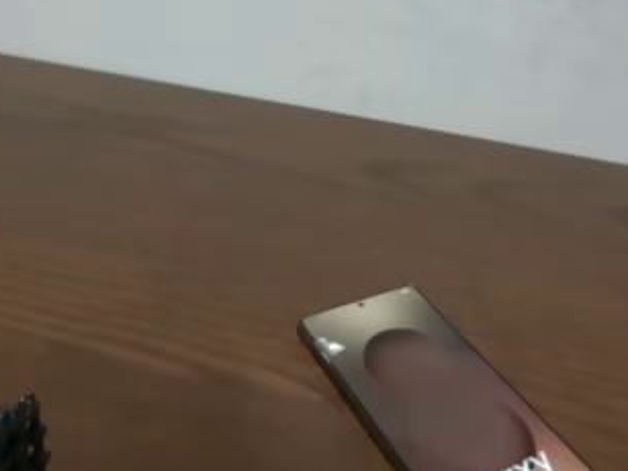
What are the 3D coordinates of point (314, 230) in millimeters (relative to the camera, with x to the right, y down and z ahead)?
(1, -4, 450)

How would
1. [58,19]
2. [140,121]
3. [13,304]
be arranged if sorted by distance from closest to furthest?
1. [13,304]
2. [140,121]
3. [58,19]

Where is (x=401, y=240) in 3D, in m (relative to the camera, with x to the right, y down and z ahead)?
(0.061, 0.003, 0.450)

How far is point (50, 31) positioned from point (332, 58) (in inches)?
10.49

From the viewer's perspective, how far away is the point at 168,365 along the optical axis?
0.336m

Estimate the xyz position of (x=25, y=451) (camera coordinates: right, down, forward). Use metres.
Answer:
(-0.038, 0.028, 0.091)

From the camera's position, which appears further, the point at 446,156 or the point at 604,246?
the point at 446,156

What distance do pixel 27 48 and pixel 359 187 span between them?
14.39 inches

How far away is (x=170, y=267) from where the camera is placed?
0.400 metres

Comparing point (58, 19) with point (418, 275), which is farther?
point (58, 19)

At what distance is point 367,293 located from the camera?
39.7 centimetres

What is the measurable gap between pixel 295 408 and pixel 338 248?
138 millimetres

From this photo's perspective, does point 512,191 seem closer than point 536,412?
No

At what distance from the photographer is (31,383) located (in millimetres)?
318

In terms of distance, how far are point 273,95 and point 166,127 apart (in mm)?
120

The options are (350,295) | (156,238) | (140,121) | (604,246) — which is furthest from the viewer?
(140,121)

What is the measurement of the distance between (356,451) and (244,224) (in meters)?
0.190

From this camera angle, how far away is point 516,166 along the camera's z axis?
1.852ft

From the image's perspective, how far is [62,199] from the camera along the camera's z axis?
449mm

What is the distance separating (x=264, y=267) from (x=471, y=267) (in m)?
0.134

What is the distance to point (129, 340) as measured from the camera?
1.137ft

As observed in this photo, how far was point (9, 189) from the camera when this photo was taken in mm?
452

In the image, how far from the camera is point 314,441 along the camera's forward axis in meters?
0.305
